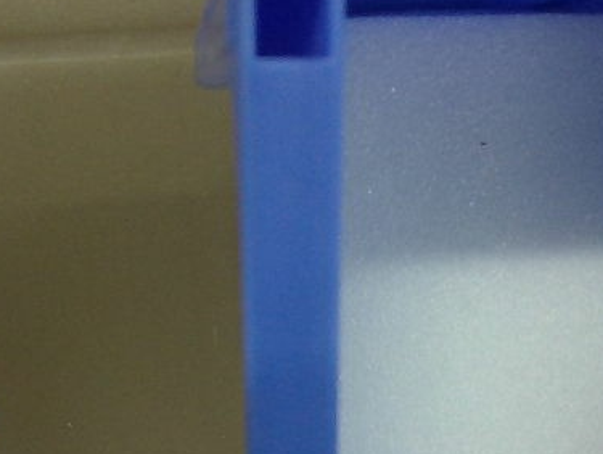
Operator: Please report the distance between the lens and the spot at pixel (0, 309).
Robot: 31.9 cm
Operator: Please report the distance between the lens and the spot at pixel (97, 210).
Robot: 31.6 cm
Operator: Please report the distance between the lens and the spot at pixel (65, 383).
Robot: 32.6 cm
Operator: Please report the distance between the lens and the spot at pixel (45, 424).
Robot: 32.8 cm
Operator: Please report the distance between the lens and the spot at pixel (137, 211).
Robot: 31.7 cm
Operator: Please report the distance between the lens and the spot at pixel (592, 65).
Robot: 22.1 cm
